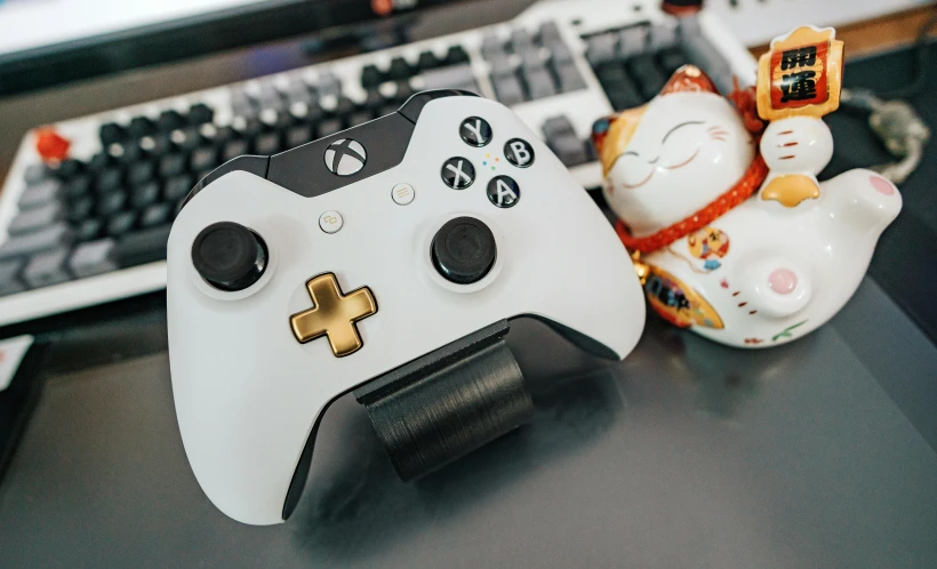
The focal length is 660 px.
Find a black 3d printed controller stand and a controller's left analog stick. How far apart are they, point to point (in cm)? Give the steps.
Black 3d printed controller stand: pixel (448, 402), depth ≈ 21.6 cm
Controller's left analog stick: pixel (230, 256), depth ≈ 19.5 cm
Offset in the image plane ≈ 7.9 cm
Depth offset = 21.6 − 19.5 = 2.1 cm
Total distance = √(offset in the image plane² + depth offset²) = √(7.9² + 2.1²) = 8.2 cm
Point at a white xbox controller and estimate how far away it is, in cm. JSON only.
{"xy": [369, 279], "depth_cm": 21.1}
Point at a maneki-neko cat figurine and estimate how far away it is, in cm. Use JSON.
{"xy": [744, 199], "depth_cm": 22.6}
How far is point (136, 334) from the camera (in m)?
0.29
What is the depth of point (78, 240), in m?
0.29
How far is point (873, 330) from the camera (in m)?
0.27
